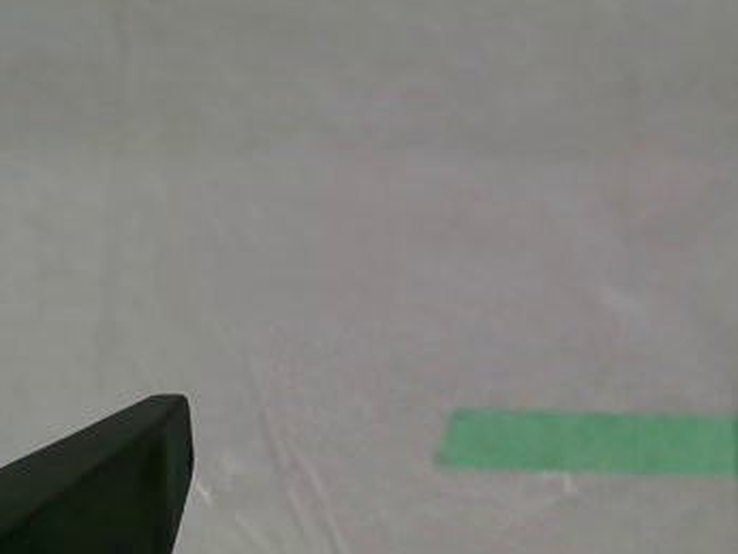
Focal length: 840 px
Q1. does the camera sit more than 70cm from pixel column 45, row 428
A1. no

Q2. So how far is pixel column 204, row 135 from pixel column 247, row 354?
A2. 7.6cm

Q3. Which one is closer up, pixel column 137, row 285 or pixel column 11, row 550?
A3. pixel column 11, row 550

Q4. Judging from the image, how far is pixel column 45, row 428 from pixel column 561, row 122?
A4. 19.8cm

